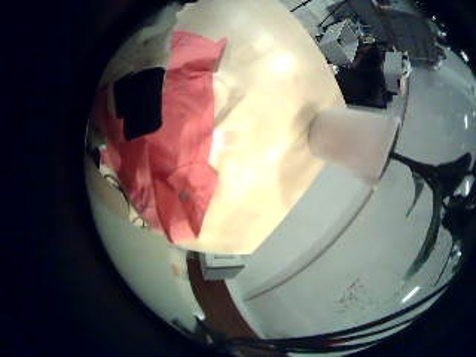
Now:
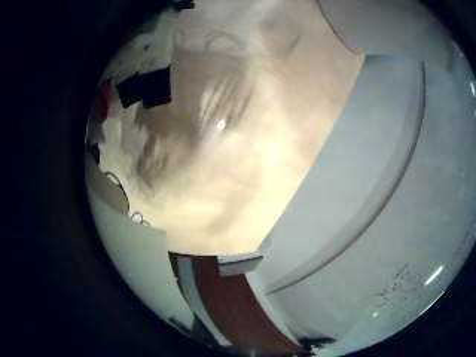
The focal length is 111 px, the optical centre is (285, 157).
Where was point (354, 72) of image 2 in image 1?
[319, 168]
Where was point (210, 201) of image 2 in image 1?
[242, 225]
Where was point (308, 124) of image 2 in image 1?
[288, 197]
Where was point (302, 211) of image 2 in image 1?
[280, 233]
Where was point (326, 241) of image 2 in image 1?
[296, 257]
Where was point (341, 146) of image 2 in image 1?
[315, 188]
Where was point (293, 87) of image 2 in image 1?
[284, 186]
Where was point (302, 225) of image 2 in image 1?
[279, 243]
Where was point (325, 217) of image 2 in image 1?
[297, 239]
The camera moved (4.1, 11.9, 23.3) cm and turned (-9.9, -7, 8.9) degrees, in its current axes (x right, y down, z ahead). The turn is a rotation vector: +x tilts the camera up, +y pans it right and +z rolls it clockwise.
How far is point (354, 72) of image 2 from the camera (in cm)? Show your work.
In image 1: (319, 168)
Lens distortion: too large to triangulate
Depth ≈ 16.5 cm
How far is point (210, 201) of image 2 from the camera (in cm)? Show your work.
In image 1: (242, 225)
Lens distortion: too large to triangulate
Depth ≈ 13.7 cm
